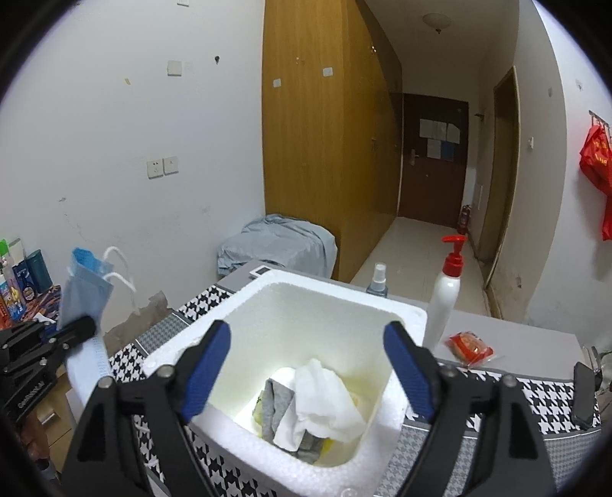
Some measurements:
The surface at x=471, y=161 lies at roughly 263.6 cm from the camera.
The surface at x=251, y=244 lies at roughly 133.6 cm from the camera.
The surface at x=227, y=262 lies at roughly 128.2 cm from the camera.
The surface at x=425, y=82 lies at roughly 244.6 cm from the camera.
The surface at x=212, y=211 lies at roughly 125.2 cm from the camera.
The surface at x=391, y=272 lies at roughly 207.0 cm from the camera.
